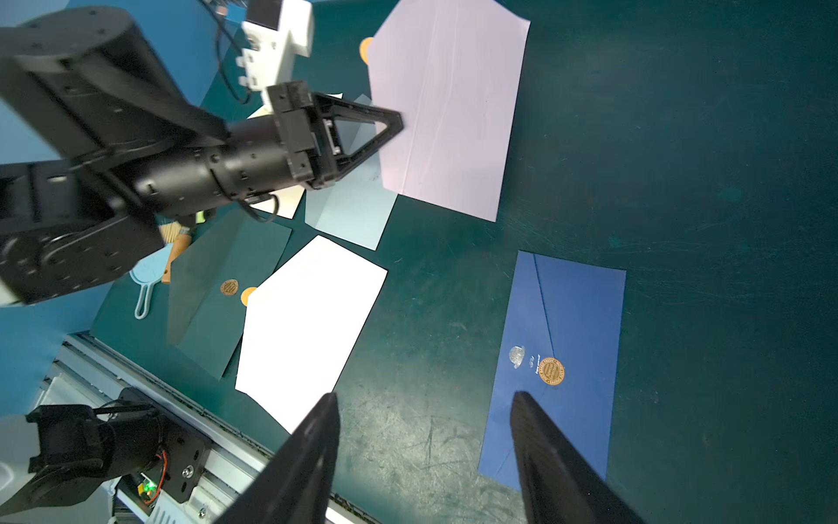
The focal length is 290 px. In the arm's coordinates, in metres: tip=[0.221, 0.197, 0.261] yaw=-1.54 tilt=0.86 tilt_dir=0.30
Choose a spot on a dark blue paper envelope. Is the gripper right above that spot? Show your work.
Dark blue paper envelope: at (565, 297)
Spot straight below the gripper: (488, 378)
Error right in the image ≈ 0.089 m
Error up in the image ≈ 0.078 m
Image right, in the arm's axes = (cos(yaw), sin(yaw)) = (cos(-1.54), sin(-1.54)) = (0.031, -1.000)
Image up, in the arm's axes = (-sin(yaw), cos(yaw)) = (1.000, 0.031)
Move = error right × image right + error up × image up = 0.089 × (0.031, -1.000) + 0.078 × (1.000, 0.031) = (0.081, -0.087) m
New position = tip + move = (0.221, 0.197) + (0.081, -0.087) = (0.302, 0.110) m
Distance to move = √(0.081² + (-0.087)²) = 0.119 m
Lined up (within 0.02 m)? 0.119 ≥ 0.02, so no
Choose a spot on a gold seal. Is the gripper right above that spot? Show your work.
Gold seal: at (551, 370)
Spot straight below the gripper: (488, 378)
Error right in the image ≈ 0.066 m
Error up in the image ≈ 0.009 m
Image right, in the arm's axes = (cos(yaw), sin(yaw)) = (cos(-1.54), sin(-1.54)) = (0.031, -1.000)
Image up, in the arm's axes = (-sin(yaw), cos(yaw)) = (1.000, 0.031)
Move = error right × image right + error up × image up = 0.066 × (0.031, -1.000) + 0.009 × (1.000, 0.031) = (0.011, -0.066) m
New position = tip + move = (0.221, 0.197) + (0.011, -0.066) = (0.232, 0.131) m
Distance to move = √(0.011² + (-0.066)²) = 0.067 m
Lined up (within 0.02 m)? 0.067 ≥ 0.02, so no
